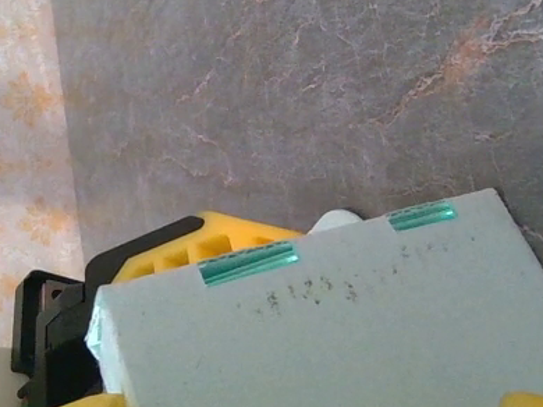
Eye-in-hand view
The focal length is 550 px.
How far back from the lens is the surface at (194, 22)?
About 29 cm from the camera.
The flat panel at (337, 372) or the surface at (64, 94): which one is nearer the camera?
Going with the flat panel at (337, 372).
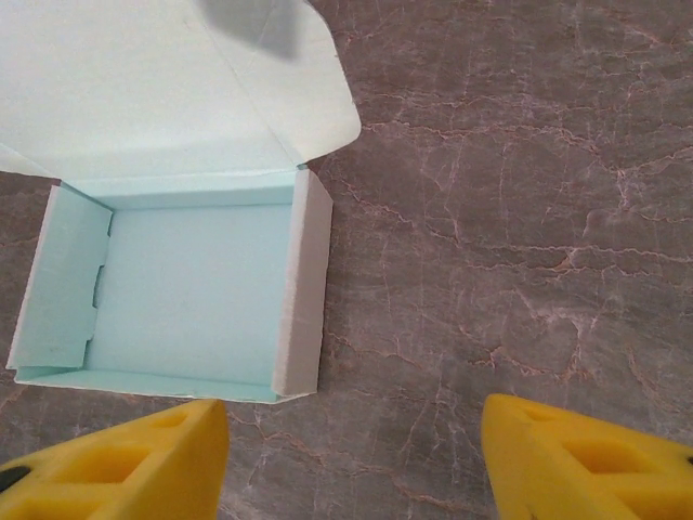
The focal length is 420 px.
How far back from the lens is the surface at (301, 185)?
About 19 cm from the camera.
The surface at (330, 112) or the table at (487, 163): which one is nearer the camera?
Going with the surface at (330, 112).
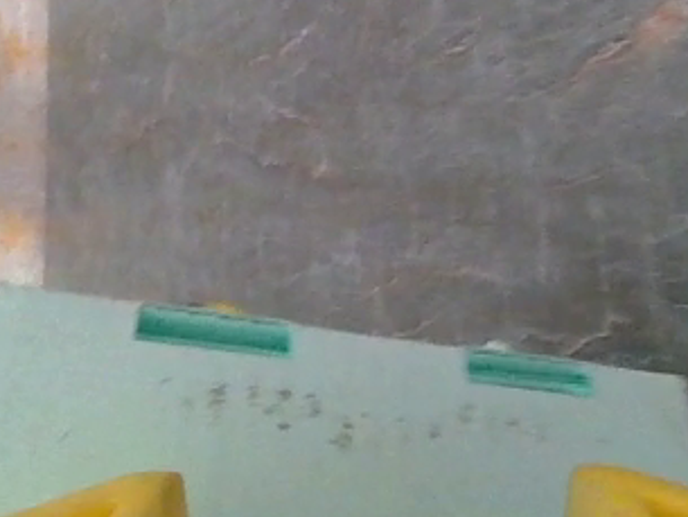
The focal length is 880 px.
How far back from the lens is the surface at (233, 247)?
About 40 cm from the camera.
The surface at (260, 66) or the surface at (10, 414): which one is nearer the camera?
Going with the surface at (10, 414).
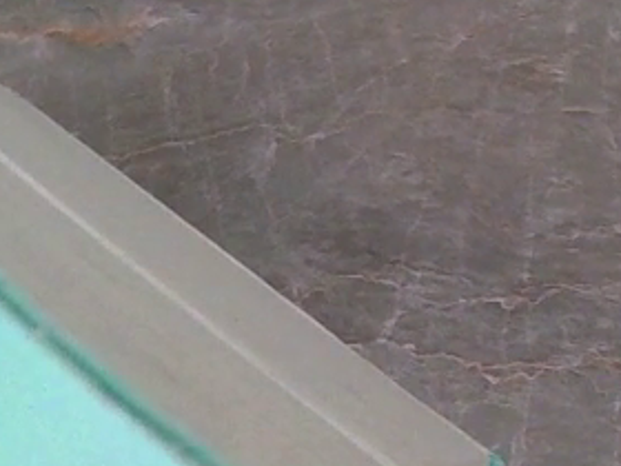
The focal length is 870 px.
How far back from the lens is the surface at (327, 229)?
About 24 cm from the camera.
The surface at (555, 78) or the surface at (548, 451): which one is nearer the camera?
Going with the surface at (548, 451).
